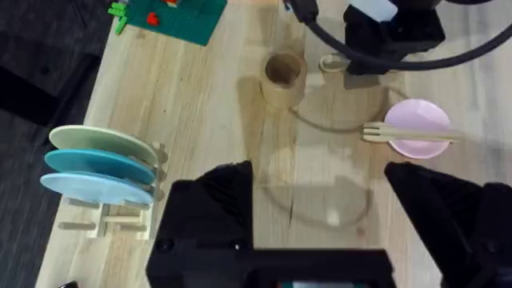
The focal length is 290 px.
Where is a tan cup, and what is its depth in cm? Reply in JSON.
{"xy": [283, 73], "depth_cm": 38.7}
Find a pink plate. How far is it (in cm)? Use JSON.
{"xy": [414, 114], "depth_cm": 37.5}
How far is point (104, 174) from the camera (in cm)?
31.6
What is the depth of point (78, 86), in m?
1.362
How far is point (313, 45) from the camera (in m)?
0.426
